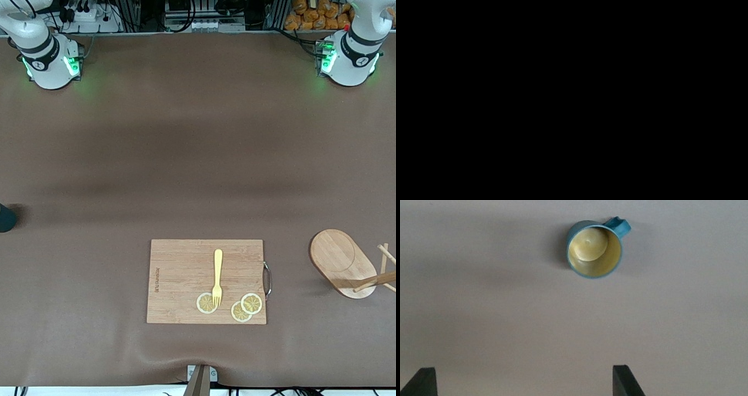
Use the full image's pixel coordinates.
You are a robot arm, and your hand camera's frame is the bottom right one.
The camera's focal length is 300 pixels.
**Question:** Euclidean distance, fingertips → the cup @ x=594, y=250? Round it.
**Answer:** The gap is 39 cm.

